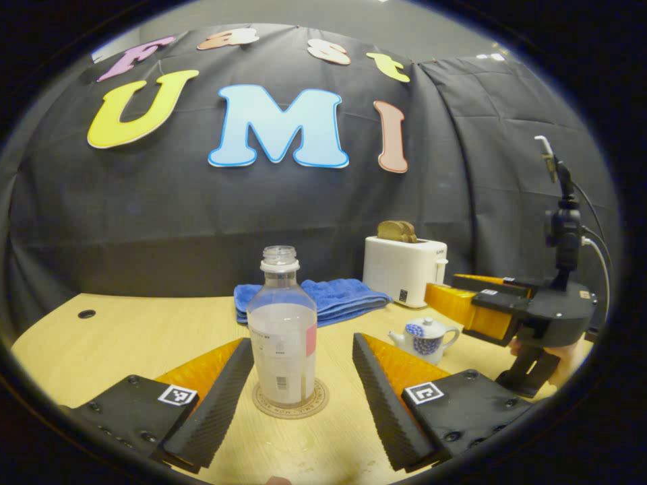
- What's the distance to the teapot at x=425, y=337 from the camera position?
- 23.0 centimeters
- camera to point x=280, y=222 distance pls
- 51.4 centimeters
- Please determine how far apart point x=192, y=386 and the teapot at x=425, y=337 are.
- 26.2 centimeters
